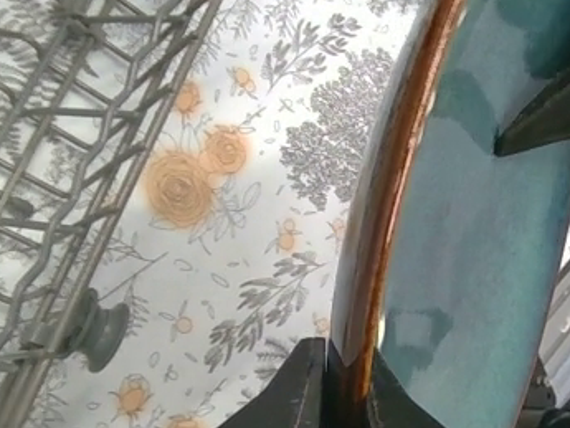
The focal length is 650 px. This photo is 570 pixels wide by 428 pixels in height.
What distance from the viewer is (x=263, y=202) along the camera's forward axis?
1.352 feet

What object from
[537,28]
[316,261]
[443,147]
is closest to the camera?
[443,147]

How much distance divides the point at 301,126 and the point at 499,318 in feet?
0.777

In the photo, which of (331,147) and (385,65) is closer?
(331,147)

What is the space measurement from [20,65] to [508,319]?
0.859ft

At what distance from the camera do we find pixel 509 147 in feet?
0.701

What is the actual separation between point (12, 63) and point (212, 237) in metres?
0.134

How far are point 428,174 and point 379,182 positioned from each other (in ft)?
0.225

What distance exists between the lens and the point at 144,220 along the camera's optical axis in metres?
0.363

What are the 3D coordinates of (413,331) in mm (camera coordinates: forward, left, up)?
(186, -38, -34)

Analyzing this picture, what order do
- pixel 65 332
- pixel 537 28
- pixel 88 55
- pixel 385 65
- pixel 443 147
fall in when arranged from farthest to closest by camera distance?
pixel 385 65, pixel 88 55, pixel 65 332, pixel 537 28, pixel 443 147

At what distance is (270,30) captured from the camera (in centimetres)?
44.0

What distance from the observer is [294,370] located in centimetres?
12.0

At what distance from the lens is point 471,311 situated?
0.218 meters

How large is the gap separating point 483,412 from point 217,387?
17.9cm

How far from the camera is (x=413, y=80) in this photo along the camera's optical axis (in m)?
0.113

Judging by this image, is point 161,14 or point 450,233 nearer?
point 450,233

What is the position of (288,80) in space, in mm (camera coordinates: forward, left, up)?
(441, -3, 88)

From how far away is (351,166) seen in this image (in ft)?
1.515

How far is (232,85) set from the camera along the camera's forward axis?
414 millimetres

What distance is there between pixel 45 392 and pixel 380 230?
10.05 inches

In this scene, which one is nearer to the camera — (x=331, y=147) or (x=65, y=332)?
(x=65, y=332)

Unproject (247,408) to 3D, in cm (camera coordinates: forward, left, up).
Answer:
(10.0, 0.6, -3.0)
